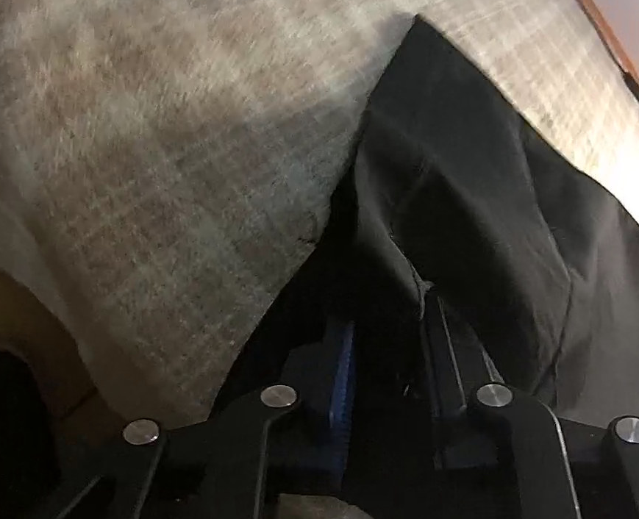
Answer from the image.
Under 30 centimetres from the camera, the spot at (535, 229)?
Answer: yep
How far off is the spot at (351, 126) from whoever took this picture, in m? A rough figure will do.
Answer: 0.17 metres
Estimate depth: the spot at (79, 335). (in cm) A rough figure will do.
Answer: 11 centimetres
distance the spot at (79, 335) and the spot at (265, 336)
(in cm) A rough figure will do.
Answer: 5 centimetres
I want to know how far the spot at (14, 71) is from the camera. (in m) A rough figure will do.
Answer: 0.11 metres
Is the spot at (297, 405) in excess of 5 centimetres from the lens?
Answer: yep
